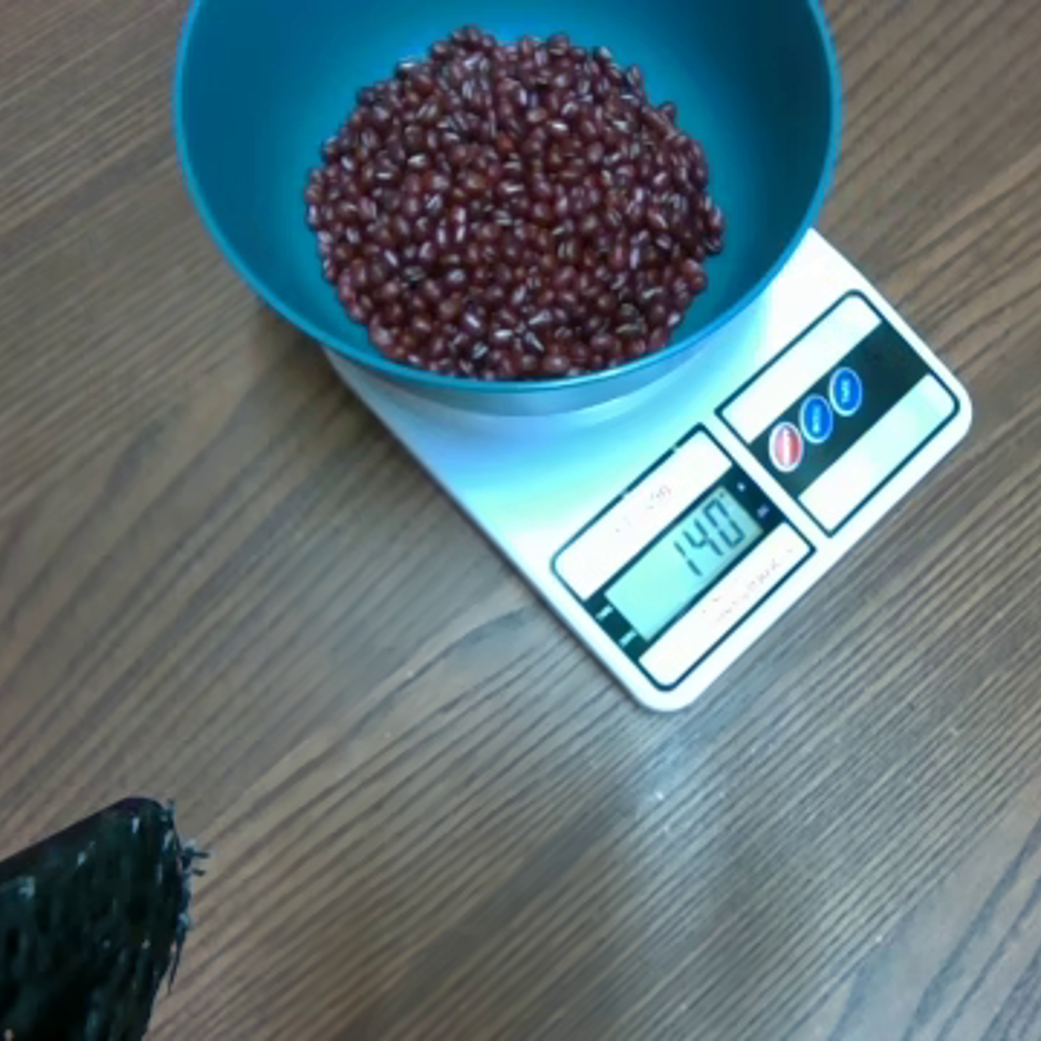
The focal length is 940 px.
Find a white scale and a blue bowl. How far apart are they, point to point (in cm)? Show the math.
White scale: pixel (675, 504), depth ≈ 29.7 cm
Blue bowl: pixel (281, 56), depth ≈ 26.5 cm
Difference across the image ≈ 17.0 cm
Depth difference = 29.7 - 26.5 = 3.2 cm
Straight-line distance = √(difference across the image² + depth difference²) = √(17.0² + 3.2²) = 17.3 cm
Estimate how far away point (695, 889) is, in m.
0.288
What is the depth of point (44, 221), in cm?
32.7
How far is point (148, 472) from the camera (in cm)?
30.7
